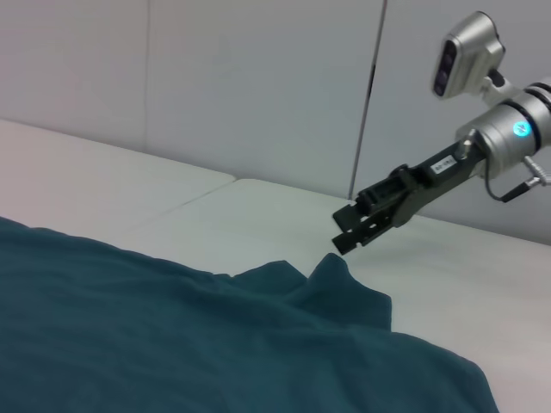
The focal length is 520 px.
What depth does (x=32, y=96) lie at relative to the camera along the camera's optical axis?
3.279 feet

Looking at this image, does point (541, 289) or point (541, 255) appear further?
point (541, 255)

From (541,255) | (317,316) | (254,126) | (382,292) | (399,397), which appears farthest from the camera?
(254,126)

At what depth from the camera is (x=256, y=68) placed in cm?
83.2

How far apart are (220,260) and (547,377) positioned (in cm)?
31.9

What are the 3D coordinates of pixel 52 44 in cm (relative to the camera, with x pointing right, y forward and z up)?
(-39.1, 95.2, 29.8)

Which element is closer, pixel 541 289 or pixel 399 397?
pixel 399 397

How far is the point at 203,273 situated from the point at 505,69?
19.52 inches

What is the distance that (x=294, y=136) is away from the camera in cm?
84.1

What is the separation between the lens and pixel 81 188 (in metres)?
0.720

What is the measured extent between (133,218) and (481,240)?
0.465 meters

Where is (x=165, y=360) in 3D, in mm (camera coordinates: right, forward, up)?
(-75, 381, -109)

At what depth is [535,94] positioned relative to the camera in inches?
21.16

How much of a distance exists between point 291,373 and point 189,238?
261 mm

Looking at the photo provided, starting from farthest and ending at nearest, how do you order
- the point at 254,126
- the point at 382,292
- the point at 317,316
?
1. the point at 254,126
2. the point at 382,292
3. the point at 317,316

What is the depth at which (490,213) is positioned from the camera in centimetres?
76.9

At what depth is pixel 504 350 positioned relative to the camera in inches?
18.26

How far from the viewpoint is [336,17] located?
766 mm

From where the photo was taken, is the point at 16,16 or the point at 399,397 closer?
the point at 399,397

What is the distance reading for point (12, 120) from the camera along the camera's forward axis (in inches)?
40.57

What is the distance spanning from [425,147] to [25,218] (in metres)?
0.543

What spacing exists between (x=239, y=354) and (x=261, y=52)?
0.553 meters

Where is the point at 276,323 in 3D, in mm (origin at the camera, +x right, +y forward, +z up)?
(6, 437, -95)
